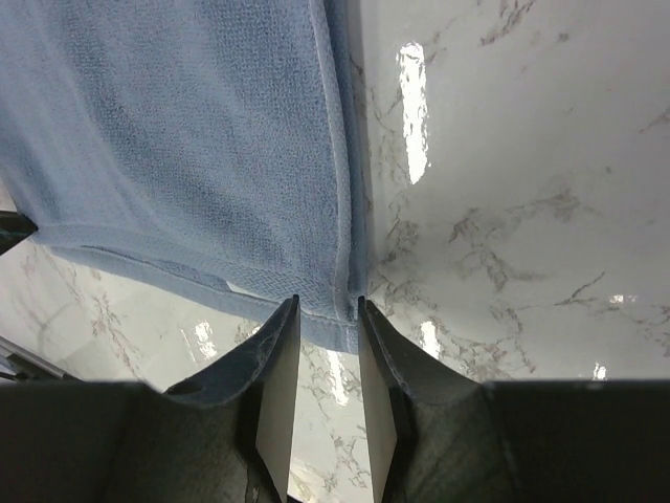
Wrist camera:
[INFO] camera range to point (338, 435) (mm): 224
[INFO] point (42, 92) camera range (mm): 203
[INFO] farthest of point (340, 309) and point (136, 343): point (136, 343)
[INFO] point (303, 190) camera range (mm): 144
